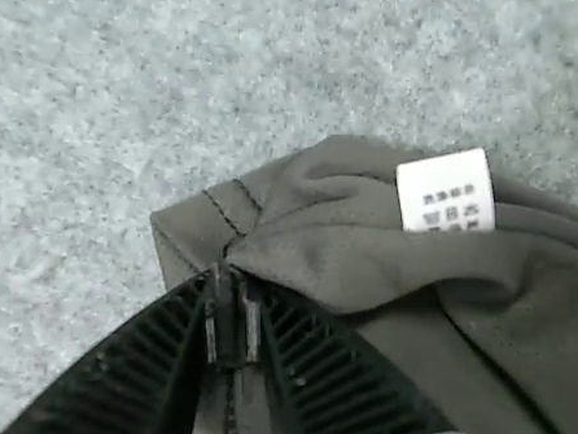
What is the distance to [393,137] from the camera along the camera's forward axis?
128 millimetres

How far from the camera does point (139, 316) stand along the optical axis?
4.22 inches

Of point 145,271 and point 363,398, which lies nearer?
point 363,398

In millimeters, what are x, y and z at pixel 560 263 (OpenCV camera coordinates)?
(55, 9, 123)

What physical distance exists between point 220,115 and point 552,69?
0.071m

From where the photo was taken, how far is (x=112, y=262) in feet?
0.423

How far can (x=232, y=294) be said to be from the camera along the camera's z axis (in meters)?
0.122

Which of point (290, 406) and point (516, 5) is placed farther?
point (516, 5)

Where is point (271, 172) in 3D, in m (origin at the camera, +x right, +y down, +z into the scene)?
(-0.004, -0.009, 0.125)

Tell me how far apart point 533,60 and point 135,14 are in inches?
3.38

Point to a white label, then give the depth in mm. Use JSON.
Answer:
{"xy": [447, 192], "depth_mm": 119}

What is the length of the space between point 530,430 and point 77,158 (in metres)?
0.112

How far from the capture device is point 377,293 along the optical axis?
0.121 m

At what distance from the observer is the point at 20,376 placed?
0.429 ft

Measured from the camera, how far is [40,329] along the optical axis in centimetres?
13.0

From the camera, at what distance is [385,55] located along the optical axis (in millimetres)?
126

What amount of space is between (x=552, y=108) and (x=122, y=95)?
3.64 inches
